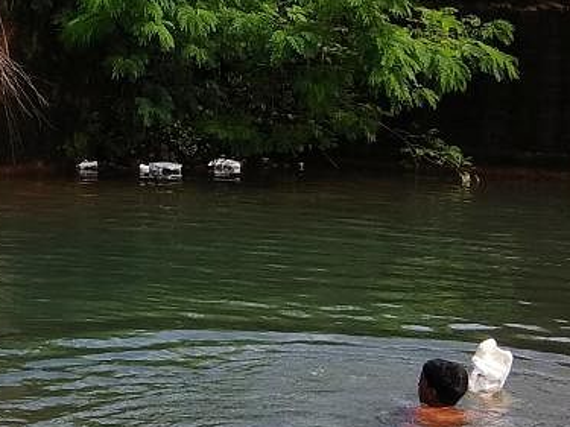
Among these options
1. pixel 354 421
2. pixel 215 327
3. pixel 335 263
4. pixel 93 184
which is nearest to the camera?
pixel 354 421

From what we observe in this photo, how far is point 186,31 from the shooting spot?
1678 cm

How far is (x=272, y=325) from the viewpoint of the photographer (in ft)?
29.1

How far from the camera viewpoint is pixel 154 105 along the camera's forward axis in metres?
17.5

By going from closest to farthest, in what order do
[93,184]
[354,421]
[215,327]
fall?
[354,421], [215,327], [93,184]

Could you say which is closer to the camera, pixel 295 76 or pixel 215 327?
pixel 215 327

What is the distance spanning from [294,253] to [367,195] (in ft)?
15.0

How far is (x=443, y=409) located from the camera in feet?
22.8

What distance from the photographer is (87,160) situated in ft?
58.9

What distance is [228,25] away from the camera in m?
16.9

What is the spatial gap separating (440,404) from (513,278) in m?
4.11

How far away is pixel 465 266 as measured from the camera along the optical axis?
37.5ft

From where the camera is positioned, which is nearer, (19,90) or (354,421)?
(354,421)

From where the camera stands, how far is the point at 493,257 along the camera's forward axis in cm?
1191

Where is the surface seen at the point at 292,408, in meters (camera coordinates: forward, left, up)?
(7.03, -0.03, -0.94)

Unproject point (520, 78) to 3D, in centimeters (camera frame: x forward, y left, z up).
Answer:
(1881, -296, 175)

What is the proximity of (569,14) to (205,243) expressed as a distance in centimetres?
815

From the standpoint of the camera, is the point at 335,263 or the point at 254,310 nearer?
the point at 254,310

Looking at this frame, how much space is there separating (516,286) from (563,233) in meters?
2.87

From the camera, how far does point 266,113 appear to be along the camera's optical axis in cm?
1847

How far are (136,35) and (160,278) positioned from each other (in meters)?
6.73

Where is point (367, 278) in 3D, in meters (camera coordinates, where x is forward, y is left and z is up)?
(10.68, -0.58, -0.47)

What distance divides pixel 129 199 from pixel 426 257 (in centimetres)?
426
